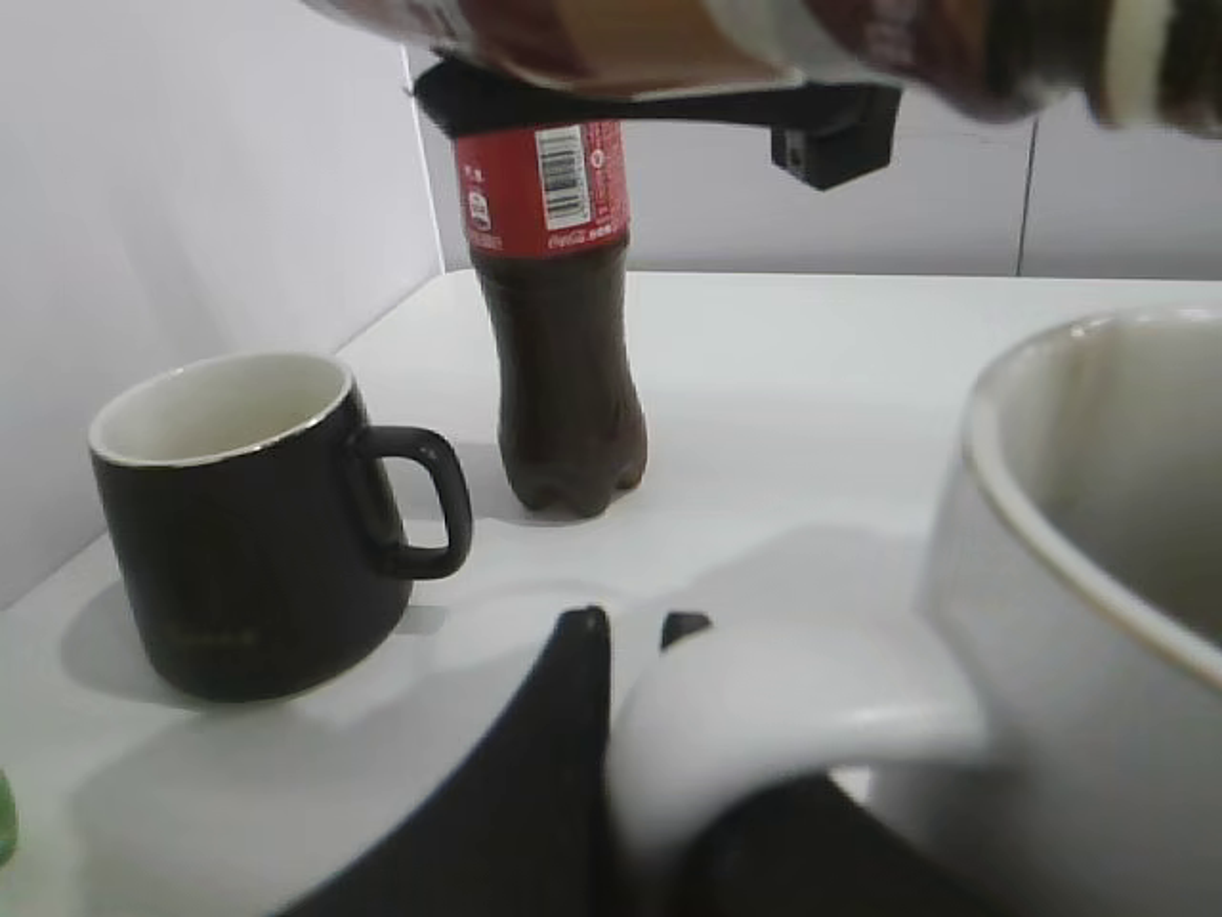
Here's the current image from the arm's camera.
### Is the black mug's width under 70 mm? Return a boolean.
false

### Which of the two, the cola bottle or the black mug, is further from the camera?
cola bottle

### How far is the black mug seen at (x=247, y=524) from the cola bottle seen at (x=566, y=323)? Measure in millimeters. Just the number.
129

